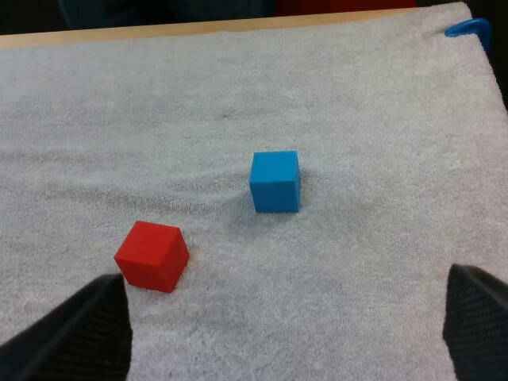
Input: If the picture were rotated 270 degrees clockwise, would the blue cube located at <274, 182> appear above or below the red cube located at <152, 255>?
Output: above
Input: Splitting the picture with one vertical line so the red cube located at <152, 255> and the blue cube located at <274, 182> land on different sides, which side gets the blue cube located at <274, 182>: right or left?
Output: right
